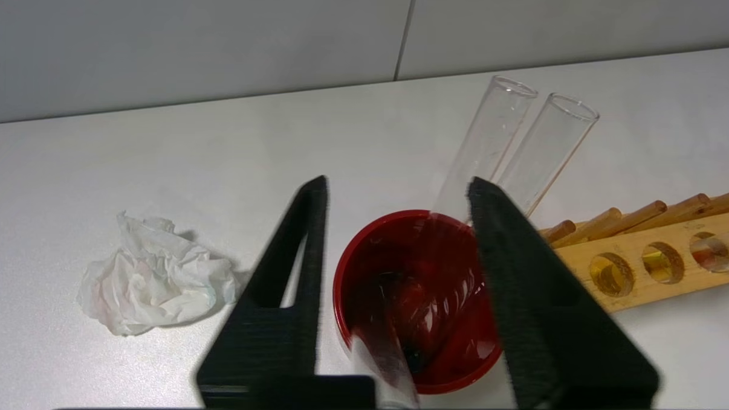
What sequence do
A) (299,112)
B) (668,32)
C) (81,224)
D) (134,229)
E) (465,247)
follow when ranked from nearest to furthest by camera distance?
1. (465,247)
2. (134,229)
3. (81,224)
4. (299,112)
5. (668,32)

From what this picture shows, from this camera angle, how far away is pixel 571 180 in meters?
0.316

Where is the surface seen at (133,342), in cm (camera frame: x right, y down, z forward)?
(-14.4, 8.6, 24.2)

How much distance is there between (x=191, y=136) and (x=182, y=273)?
0.118 metres

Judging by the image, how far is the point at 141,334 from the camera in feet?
0.802

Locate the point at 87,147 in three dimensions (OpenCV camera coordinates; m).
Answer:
(-0.210, -0.044, 0.294)

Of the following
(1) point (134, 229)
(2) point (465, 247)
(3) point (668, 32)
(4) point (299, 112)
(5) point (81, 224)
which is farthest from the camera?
(3) point (668, 32)

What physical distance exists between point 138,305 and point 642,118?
43.1cm

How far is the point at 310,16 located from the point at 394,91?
0.334 ft

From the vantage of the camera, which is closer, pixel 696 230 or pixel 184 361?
pixel 696 230

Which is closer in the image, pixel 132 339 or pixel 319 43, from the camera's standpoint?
pixel 132 339

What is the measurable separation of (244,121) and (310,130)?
0.053 m

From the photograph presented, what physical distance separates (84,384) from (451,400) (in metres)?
0.221

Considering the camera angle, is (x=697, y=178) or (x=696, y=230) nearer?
(x=696, y=230)

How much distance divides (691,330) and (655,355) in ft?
0.121

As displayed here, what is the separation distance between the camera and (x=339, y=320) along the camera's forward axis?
169mm

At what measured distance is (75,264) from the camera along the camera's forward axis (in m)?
0.259

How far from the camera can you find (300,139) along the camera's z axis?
1.022ft

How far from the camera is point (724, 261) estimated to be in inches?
7.79

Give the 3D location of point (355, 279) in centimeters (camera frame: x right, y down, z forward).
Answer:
(-0.5, 4.0, 21.1)

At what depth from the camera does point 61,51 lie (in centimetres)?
25.2

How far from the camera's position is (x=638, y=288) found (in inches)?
7.42

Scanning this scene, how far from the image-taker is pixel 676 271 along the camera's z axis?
0.199m
